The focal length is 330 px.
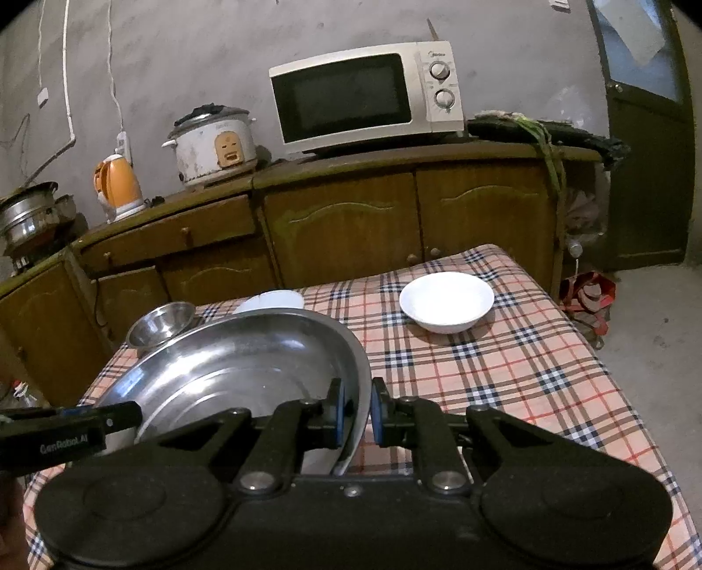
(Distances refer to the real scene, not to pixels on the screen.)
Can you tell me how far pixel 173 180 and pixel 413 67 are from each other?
1.111 metres

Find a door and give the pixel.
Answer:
(644, 174)

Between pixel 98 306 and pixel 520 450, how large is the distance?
1.348 meters

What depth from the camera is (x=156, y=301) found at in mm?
932

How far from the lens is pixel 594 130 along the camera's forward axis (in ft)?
3.087

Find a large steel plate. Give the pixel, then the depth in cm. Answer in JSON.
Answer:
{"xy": [227, 360], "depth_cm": 22.9}

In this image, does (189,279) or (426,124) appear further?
(189,279)

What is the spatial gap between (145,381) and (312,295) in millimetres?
493

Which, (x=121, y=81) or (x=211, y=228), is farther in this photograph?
(x=121, y=81)

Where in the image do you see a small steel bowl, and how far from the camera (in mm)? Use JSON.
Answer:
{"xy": [160, 324], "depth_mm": 634}

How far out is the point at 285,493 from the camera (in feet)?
0.173

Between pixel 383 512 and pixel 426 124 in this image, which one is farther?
pixel 426 124

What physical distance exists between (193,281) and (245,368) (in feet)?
2.614

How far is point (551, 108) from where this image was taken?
91.6 cm

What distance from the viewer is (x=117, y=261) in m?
0.868

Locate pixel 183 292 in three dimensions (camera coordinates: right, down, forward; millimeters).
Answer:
(-529, -45, 924)

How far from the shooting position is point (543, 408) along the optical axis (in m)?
0.336

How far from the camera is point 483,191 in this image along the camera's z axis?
28.04 inches

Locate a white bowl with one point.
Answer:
[270,300]

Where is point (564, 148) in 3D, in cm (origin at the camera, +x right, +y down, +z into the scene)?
(54.0, -40.5, 63.2)

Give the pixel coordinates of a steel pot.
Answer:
[25, 215]

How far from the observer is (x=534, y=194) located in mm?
698
